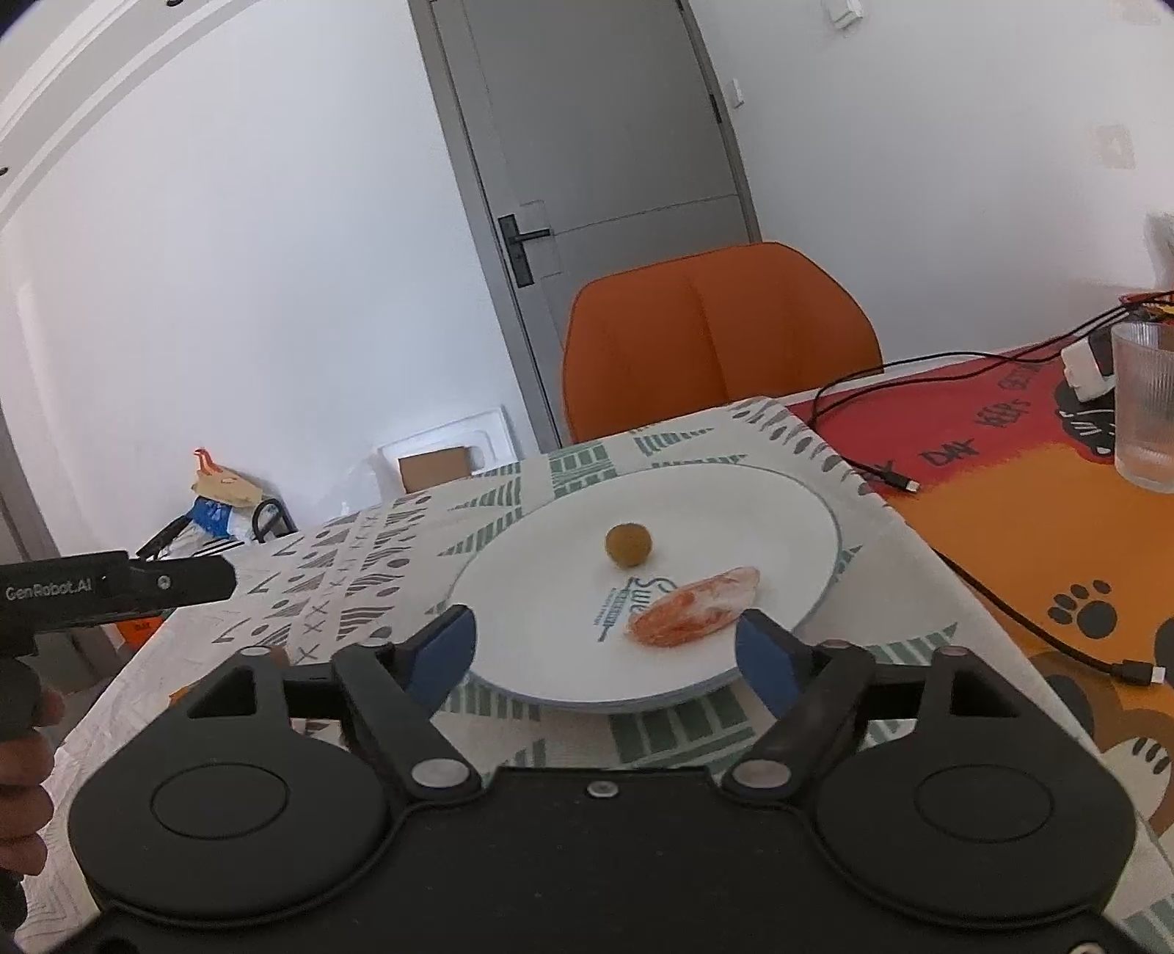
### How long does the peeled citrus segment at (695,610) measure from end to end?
7 centimeters

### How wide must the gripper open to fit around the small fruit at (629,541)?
3 centimeters

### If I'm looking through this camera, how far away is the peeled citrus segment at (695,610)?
25 centimeters

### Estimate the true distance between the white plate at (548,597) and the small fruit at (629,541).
6 centimeters

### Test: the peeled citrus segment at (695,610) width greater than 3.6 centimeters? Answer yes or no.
no

